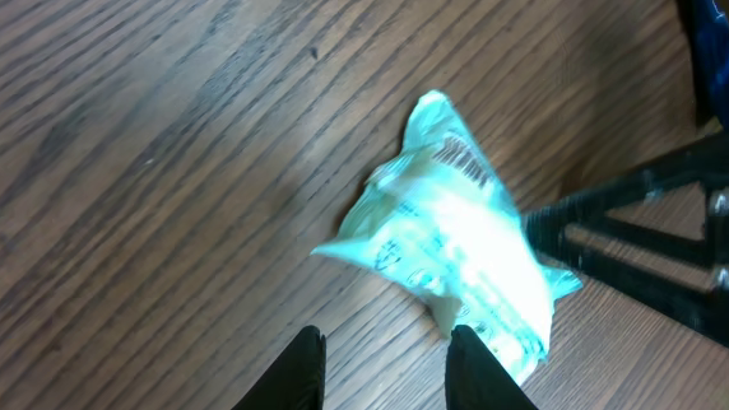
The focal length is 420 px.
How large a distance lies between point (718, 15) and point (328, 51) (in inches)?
8.06

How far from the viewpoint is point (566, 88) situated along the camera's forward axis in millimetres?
203

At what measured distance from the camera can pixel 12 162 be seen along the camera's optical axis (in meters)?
0.141

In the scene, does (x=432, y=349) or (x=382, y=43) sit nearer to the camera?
(x=382, y=43)

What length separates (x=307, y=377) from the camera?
0.068 metres

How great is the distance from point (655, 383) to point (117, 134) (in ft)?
1.048

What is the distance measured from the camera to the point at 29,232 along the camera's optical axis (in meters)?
0.146

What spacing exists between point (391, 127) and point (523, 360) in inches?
4.43

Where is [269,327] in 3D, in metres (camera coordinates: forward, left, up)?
(0.174, 0.039, -0.051)

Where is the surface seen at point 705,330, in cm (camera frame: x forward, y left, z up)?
(11.7, -10.1, -3.7)

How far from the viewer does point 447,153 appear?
162 millimetres

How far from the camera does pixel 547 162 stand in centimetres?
20.5

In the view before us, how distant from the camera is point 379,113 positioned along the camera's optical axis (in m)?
0.176

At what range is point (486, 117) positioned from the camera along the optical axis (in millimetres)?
191

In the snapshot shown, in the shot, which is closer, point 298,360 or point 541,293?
point 298,360

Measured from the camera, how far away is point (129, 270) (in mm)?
156

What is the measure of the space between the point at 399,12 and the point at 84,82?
0.121m

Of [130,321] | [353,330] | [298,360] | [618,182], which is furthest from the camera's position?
[353,330]

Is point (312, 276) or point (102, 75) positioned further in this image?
point (312, 276)

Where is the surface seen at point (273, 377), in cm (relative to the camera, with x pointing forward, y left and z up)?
(6.7, 1.4, -2.8)

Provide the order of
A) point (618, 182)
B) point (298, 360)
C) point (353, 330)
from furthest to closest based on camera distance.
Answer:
point (353, 330)
point (618, 182)
point (298, 360)

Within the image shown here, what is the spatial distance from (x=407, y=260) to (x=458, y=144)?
51 millimetres

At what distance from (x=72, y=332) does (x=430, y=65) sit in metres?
0.175
